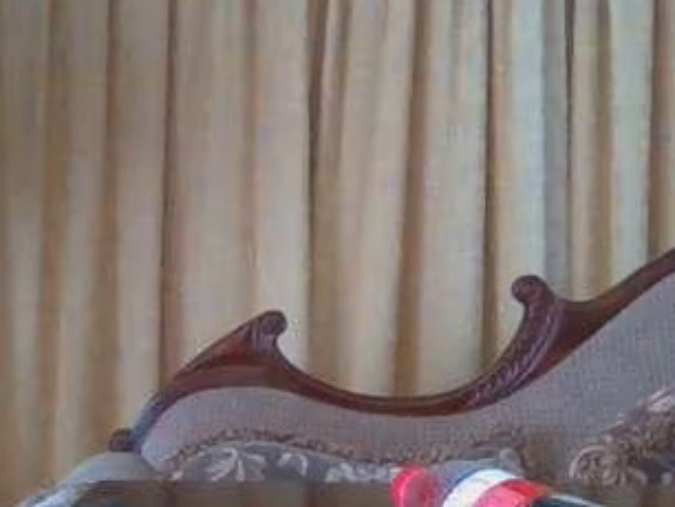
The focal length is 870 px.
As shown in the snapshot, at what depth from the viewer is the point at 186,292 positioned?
2330 millimetres

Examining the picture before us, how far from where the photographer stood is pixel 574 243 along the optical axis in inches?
94.91

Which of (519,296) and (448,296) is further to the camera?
(448,296)

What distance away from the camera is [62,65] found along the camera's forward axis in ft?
7.586

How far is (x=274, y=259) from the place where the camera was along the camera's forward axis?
2331 mm

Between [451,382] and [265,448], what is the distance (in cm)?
87.5

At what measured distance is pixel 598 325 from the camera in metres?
1.865

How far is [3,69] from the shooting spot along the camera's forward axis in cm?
229.7

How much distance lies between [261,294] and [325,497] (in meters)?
1.727

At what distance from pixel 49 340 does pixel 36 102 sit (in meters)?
0.640

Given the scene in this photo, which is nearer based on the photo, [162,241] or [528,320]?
[528,320]

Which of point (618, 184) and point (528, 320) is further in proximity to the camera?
point (618, 184)

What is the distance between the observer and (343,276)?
2.369m

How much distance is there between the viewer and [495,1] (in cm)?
240.2

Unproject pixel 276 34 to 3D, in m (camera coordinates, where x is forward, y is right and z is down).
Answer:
(2.353, -0.161, -0.583)

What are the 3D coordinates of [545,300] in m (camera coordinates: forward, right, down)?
(1.867, 0.444, 0.104)

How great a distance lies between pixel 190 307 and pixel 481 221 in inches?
32.09

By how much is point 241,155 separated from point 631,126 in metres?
1.055

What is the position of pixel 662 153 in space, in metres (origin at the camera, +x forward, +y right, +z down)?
(2.444, 0.891, -0.271)

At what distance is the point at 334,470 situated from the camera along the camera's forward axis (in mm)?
1569

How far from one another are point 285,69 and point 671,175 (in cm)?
109.5
